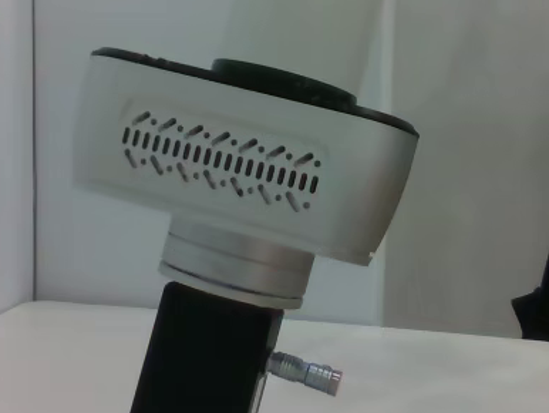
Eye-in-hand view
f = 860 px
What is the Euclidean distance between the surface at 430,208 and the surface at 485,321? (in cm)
27 cm.

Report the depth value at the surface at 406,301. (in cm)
185 cm.

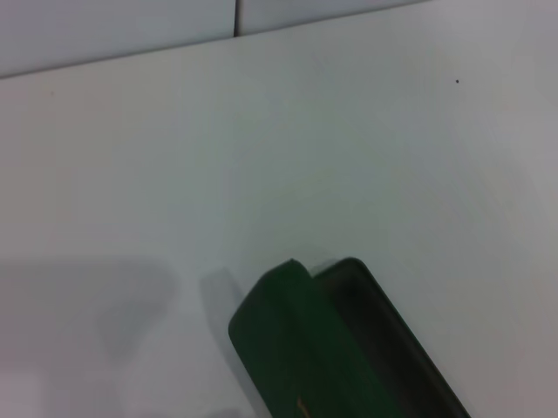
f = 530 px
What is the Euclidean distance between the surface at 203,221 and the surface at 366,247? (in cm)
9 cm.

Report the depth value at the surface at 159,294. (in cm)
26 cm.

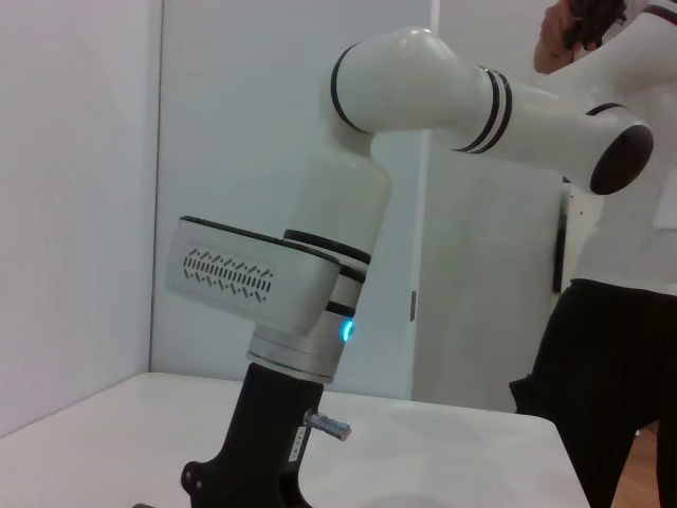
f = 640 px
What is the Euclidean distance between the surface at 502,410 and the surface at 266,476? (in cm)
159 cm.

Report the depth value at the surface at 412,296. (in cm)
92 cm.

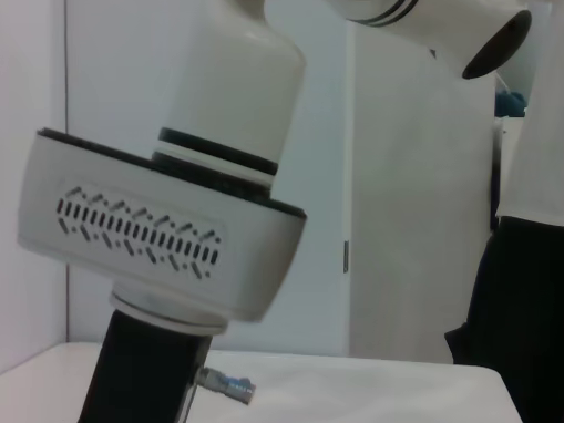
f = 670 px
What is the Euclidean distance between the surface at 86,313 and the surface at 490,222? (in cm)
127 cm.

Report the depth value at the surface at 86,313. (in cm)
94 cm.

